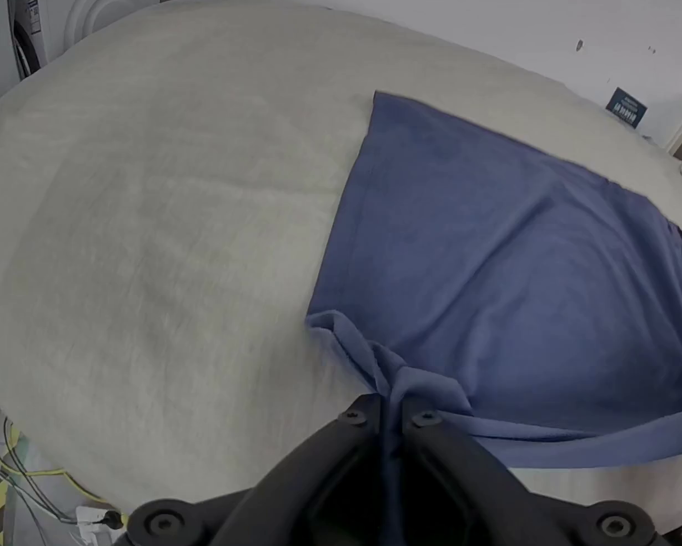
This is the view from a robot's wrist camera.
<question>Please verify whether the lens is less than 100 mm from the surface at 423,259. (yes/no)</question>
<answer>no</answer>
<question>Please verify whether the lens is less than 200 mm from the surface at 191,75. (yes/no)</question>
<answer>no</answer>
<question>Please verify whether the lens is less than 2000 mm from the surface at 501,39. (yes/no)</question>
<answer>yes</answer>
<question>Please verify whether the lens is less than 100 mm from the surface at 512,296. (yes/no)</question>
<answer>no</answer>
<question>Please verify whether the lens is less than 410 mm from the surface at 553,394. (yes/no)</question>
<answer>yes</answer>
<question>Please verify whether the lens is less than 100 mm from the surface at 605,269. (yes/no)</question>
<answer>no</answer>
